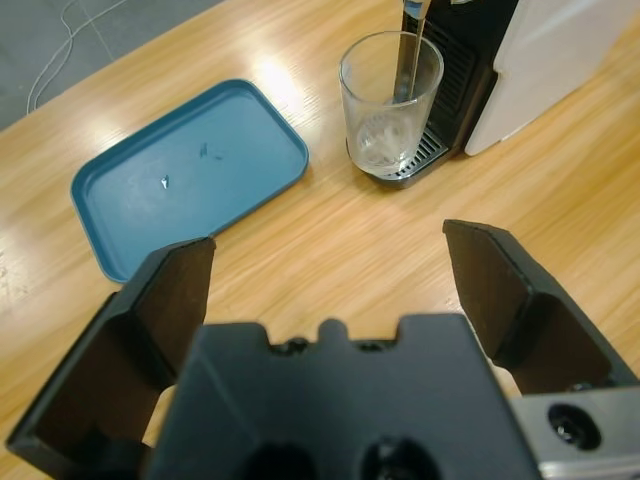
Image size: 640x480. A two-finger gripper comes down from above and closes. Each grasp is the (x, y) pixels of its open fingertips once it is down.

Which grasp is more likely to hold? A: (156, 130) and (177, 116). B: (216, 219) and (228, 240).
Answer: B

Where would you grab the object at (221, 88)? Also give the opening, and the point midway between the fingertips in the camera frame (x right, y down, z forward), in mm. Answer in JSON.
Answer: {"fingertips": [[218, 218], [230, 238]], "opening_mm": 27, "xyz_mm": [-103, -31, 298]}

